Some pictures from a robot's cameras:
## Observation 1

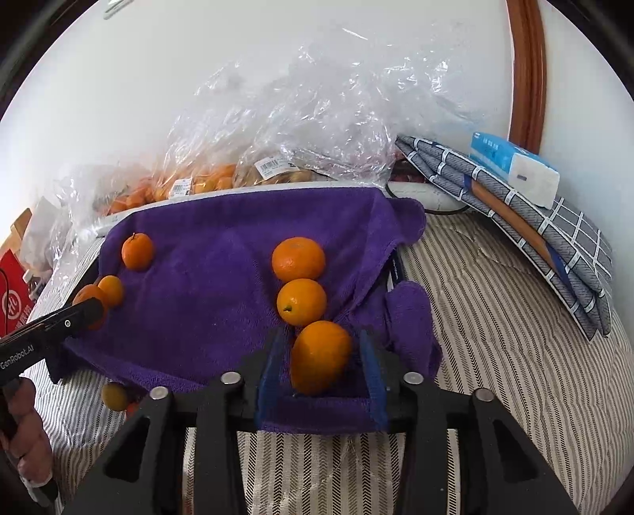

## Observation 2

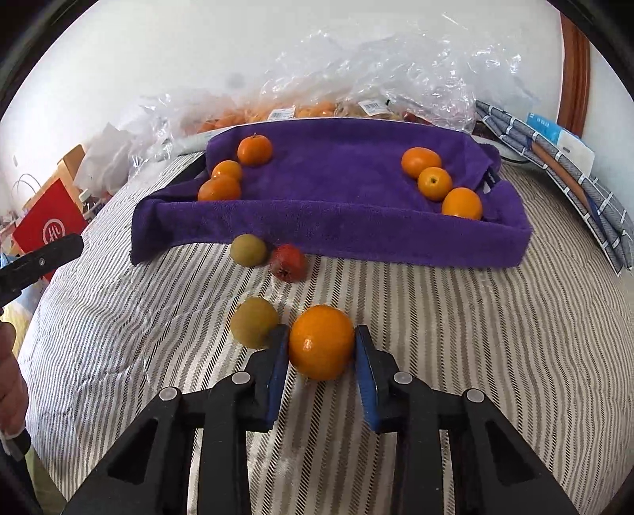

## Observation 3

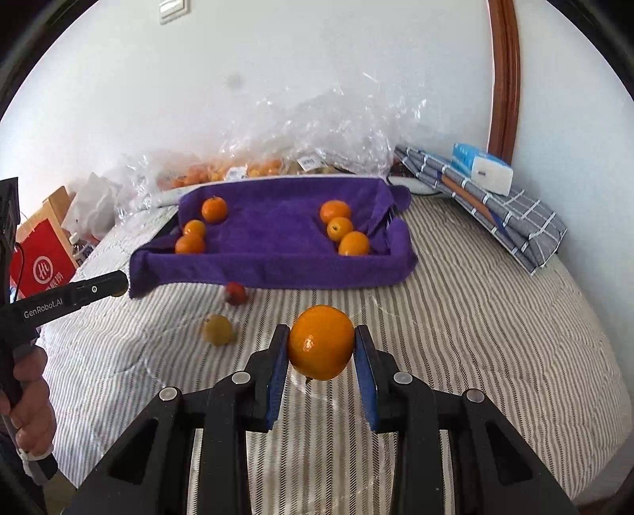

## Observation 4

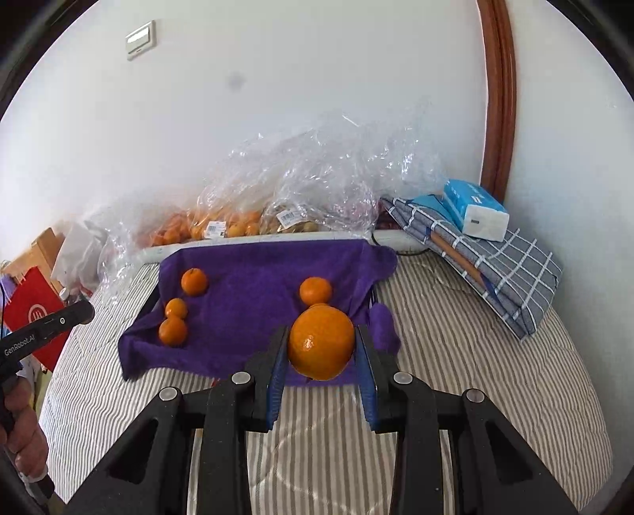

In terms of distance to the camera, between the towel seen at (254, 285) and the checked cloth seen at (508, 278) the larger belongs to the towel.
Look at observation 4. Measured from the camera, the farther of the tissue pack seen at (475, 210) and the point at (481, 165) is the point at (481, 165).
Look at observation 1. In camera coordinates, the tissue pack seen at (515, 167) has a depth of 20 cm.
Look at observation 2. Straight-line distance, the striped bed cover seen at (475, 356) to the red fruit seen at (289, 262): 12 cm.
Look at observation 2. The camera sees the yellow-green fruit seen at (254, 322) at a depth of 12 cm.
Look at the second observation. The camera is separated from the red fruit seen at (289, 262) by 15 cm.
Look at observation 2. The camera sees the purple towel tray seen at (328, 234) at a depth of 16 cm.
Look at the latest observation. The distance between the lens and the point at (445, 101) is 38 cm.
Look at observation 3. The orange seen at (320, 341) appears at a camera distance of 10 cm.
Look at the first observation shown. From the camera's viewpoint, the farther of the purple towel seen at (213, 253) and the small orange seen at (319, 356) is the purple towel.
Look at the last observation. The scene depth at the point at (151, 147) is 41 cm.
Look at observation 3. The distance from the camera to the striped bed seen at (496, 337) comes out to 19 cm.
